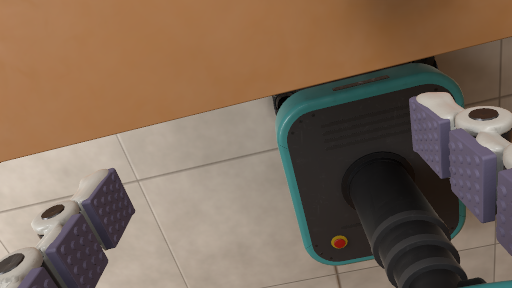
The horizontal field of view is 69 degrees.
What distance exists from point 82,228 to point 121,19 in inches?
11.64

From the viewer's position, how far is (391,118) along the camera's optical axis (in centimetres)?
93.1

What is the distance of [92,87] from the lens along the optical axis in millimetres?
397

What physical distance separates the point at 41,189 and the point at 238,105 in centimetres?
76.0

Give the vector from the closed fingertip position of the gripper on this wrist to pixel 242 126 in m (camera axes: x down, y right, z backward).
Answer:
(-0.062, -0.046, -1.053)

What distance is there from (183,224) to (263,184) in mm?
339

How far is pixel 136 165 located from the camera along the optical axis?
1.265m

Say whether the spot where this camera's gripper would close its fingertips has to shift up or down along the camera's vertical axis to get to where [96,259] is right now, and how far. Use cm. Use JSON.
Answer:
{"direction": "down", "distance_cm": 3.3}

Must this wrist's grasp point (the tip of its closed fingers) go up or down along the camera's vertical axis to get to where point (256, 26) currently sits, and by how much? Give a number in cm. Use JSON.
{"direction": "up", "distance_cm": 12.1}

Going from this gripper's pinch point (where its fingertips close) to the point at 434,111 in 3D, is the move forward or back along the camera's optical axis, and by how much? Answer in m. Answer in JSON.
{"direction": "back", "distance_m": 0.026}

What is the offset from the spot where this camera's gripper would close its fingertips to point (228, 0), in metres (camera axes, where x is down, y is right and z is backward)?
(-0.143, -0.029, -0.209)

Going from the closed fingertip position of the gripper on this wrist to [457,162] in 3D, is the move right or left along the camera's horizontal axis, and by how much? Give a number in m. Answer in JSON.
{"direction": "right", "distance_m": 0.056}

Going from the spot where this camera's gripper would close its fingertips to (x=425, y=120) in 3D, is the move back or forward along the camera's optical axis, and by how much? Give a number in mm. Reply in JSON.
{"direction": "back", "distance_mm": 22}

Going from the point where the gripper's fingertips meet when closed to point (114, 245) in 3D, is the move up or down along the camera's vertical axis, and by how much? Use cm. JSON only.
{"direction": "down", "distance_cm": 3.2}

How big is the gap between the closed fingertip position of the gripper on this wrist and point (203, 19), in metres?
0.257

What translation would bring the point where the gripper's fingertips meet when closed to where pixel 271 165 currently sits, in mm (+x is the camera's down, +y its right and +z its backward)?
(67, 50, -1116)

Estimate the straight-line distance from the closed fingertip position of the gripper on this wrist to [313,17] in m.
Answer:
0.258

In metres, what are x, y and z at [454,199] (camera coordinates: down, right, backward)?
(0.154, 0.550, -1.039)

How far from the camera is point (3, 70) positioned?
0.389 m

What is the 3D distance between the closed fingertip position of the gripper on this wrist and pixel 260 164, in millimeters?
1116
